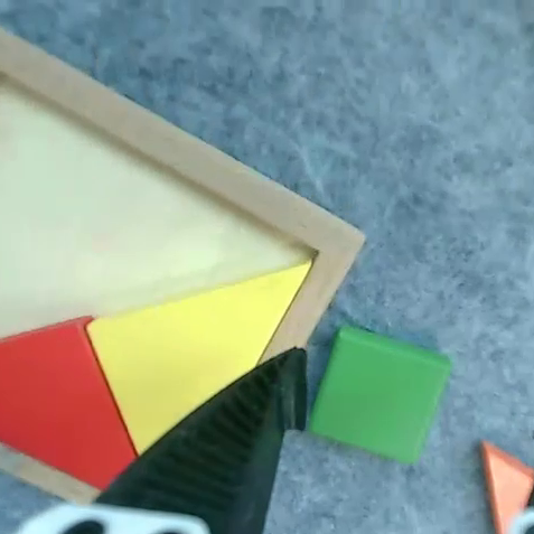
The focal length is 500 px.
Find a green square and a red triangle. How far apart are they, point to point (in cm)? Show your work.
Green square: pixel (378, 391), depth ≈ 15.2 cm
Red triangle: pixel (29, 391), depth ≈ 15.2 cm
Difference in the image plane ≈ 10.5 cm
Depth difference = 15.2 − 15.2 = 0.0 cm
Total distance = √(difference in the image plane² + depth difference²) = √(10.5² + 0.0²) = 10.5 cm
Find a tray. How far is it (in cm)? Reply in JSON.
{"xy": [337, 260], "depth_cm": 14.5}
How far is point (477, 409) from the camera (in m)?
0.163
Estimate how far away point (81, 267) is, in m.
0.152
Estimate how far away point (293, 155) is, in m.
0.149
